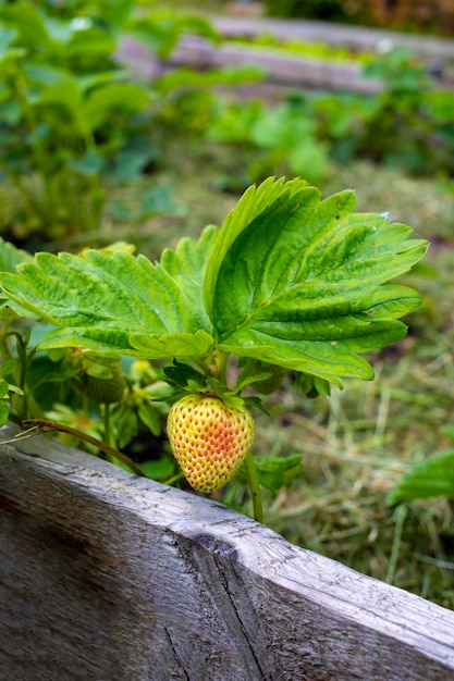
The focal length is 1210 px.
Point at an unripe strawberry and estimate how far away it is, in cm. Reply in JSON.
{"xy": [209, 440], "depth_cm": 37.4}
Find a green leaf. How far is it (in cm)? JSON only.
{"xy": [310, 285], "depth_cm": 38.6}
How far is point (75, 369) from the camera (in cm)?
43.1
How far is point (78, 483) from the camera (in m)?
0.395
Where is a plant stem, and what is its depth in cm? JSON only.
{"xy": [84, 437], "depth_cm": 40.4}
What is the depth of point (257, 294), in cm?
39.4
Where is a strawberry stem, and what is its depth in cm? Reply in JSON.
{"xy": [254, 487], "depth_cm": 41.4}
